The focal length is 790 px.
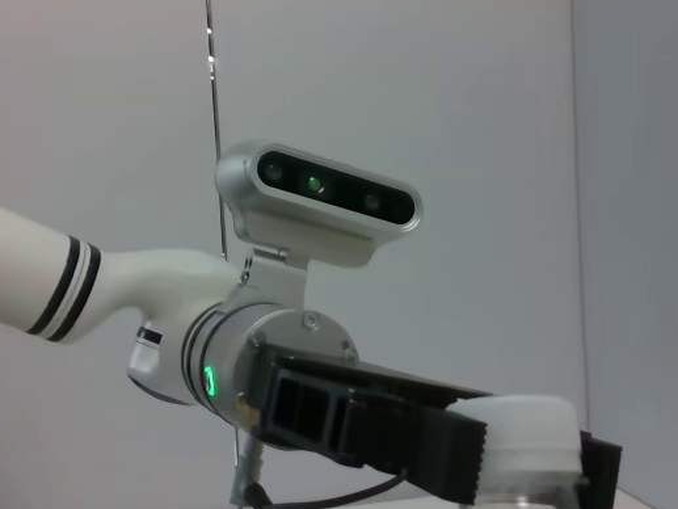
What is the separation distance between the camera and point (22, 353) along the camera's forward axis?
726mm

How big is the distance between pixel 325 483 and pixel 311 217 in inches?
22.24

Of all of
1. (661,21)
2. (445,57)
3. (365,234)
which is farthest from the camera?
(445,57)

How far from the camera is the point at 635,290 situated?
75.5 cm

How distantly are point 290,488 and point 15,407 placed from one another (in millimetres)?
270

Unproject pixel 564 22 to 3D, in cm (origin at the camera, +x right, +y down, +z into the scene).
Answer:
(23.5, -24.2, 83.2)

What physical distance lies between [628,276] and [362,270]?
0.837ft

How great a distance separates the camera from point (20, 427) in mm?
730

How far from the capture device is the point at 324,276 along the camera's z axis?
78.6cm

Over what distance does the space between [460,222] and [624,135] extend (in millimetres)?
176

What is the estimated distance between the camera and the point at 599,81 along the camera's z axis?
79.6 cm

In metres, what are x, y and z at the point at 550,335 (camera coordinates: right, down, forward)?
(0.223, 0.085, 0.844)

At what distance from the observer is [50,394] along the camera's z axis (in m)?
0.734

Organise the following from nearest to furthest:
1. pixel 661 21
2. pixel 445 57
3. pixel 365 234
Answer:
pixel 365 234
pixel 661 21
pixel 445 57

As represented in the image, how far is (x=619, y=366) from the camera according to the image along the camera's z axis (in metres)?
0.791

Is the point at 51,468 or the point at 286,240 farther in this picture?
the point at 51,468

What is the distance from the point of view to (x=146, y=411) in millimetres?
754

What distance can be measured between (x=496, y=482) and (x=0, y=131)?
64.1 centimetres

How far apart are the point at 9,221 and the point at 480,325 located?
538 mm

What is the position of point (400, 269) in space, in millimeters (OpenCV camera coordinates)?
(63, 15, 804)

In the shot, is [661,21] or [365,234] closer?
[365,234]

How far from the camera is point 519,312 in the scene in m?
0.836
